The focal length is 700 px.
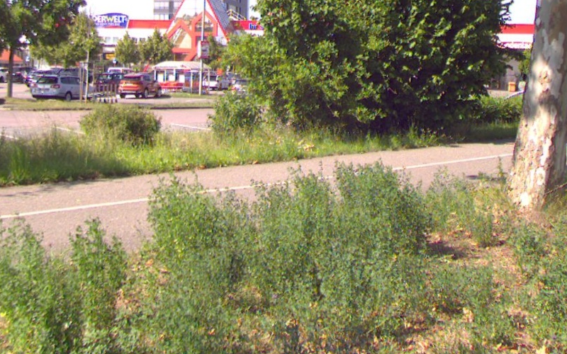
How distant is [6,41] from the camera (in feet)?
107

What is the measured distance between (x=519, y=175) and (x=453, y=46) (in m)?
9.49

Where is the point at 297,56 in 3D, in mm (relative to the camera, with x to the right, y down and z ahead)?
(297, -2427, 14612)

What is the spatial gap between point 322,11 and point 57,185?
7.67m

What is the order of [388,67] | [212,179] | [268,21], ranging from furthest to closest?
[388,67], [268,21], [212,179]

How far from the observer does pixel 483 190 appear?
871 centimetres

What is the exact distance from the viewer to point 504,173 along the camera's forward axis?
7035 millimetres

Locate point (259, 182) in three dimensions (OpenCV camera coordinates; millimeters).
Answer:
(-326, 61, 9486)

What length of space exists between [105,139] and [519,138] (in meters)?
7.18

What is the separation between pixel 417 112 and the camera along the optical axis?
15977mm

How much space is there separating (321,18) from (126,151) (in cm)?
598

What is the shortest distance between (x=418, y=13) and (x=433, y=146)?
326 cm

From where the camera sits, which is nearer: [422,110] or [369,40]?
[369,40]

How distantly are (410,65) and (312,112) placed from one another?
2.54 m

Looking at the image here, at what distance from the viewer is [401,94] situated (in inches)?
618

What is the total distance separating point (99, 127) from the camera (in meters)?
12.0

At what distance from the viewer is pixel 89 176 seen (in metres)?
9.72

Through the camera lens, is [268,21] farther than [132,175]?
Yes

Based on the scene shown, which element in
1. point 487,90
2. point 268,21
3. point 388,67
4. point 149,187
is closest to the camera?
point 149,187

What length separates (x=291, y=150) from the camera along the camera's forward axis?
12.4 m

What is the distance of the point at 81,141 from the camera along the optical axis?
11259mm

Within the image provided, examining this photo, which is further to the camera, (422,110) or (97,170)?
(422,110)

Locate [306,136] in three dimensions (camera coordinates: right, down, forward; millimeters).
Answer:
(465, -801, 14331)
